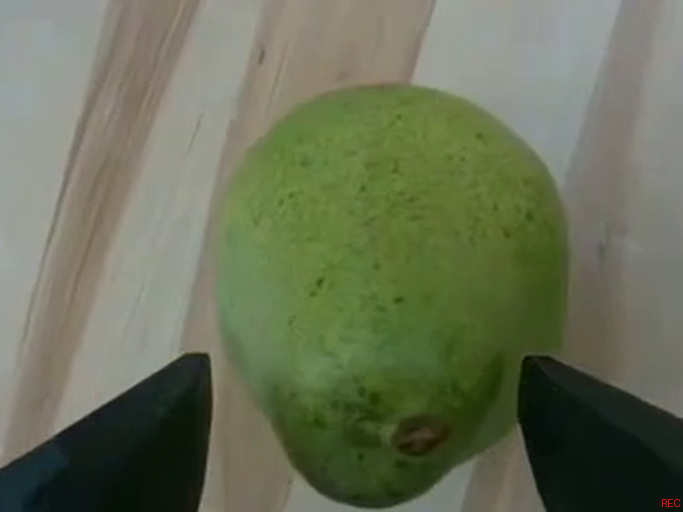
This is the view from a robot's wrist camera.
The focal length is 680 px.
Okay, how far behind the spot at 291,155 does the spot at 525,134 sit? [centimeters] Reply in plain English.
Approximately 5.5 cm.
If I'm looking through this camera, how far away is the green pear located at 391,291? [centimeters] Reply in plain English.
I'd say 9.7 cm.
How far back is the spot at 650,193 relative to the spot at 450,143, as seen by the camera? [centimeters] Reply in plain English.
It's 5.2 cm deeper.
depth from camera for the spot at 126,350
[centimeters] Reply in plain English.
The depth is 18.0 cm.
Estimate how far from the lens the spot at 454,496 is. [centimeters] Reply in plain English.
The camera is 17.2 cm from the spot at 454,496.
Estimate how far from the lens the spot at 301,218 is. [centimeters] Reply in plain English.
10.5 cm.
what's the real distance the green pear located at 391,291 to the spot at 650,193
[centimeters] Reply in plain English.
Roughly 9.8 cm.
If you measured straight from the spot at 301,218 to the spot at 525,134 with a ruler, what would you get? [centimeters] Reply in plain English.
Just about 8.5 cm.
